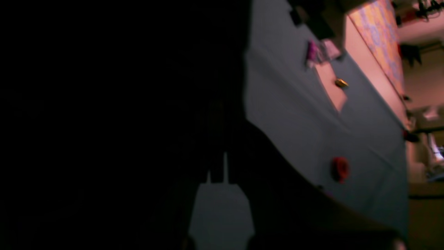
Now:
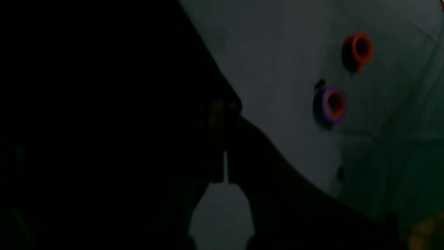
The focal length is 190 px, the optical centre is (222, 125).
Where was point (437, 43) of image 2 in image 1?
[381, 166]
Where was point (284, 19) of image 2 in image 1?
[305, 140]
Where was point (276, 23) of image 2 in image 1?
[301, 142]
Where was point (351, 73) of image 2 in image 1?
[336, 183]
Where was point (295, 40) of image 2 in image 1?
[309, 155]
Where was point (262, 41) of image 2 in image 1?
[293, 153]
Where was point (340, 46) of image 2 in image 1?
[331, 162]
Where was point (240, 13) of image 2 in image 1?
[284, 133]
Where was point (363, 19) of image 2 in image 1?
[343, 145]
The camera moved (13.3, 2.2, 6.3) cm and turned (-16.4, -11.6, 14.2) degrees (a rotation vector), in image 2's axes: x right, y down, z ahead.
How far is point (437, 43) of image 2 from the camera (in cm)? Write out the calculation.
In image 1: (381, 166)
Lens distortion: too large to triangulate
Depth by eye ≈ 44.5 cm
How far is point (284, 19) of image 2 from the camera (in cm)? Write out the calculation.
In image 1: (305, 140)
Lens distortion: small
Corrected for the turn = (305, 140) rotated by (16.4, 11.6, -14.2) degrees = (354, 54)
Parallax in x = 354 - 284 = 70 px
Pixels from centre = 354 - 222 = 132 px
Depth = (focal length · move right - pixels from centre · move ahead) / parallax = (190 · 13.3 - 132 · 6.3) / 70 = (2527 - 831.6) / 70 = 1695.4 / 70 = 24.2 cm
